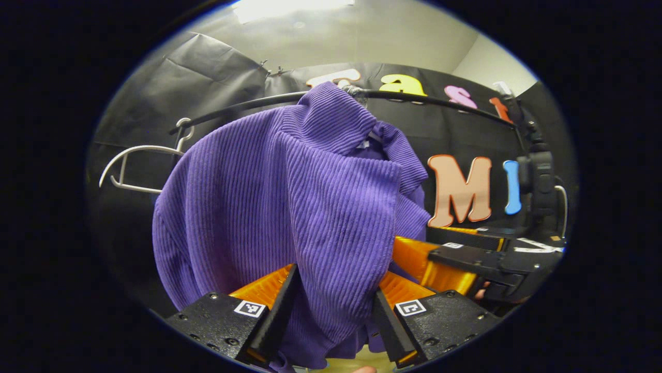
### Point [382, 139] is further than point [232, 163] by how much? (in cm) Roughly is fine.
11 cm

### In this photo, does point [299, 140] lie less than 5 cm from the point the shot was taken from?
No

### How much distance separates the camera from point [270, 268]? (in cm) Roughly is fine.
11 cm

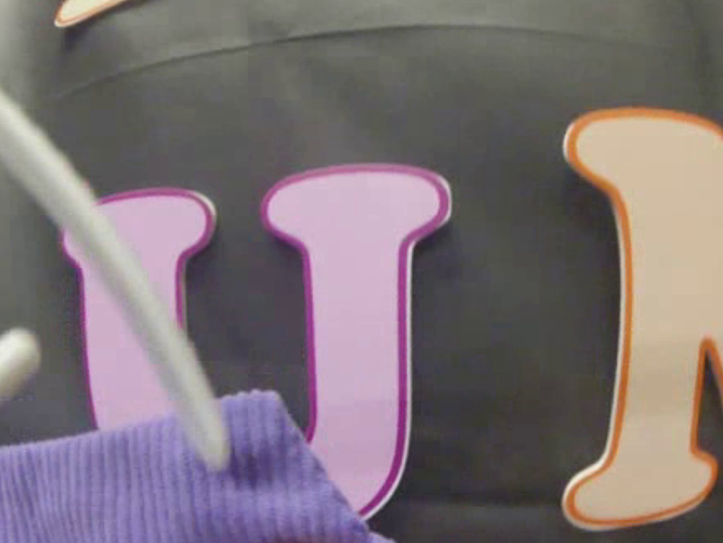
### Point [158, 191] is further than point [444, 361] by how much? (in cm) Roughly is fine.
5 cm

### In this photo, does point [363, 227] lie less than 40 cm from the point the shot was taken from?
Yes

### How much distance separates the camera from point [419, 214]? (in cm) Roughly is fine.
33 cm

